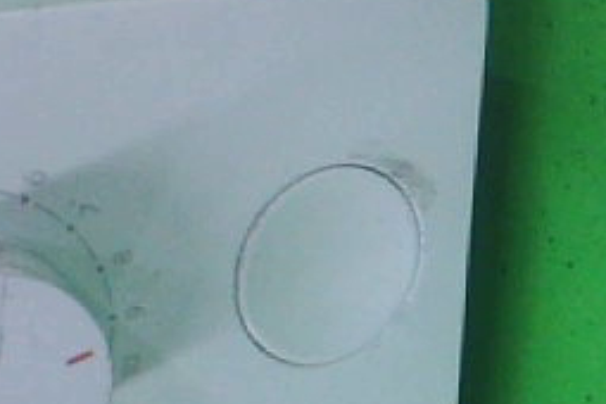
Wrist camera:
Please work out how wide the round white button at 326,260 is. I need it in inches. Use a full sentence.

The width across the round white button at 326,260 works out to 1.3 inches.

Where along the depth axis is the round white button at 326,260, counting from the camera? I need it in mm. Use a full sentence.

The round white button at 326,260 appears at a camera distance of 192 millimetres.

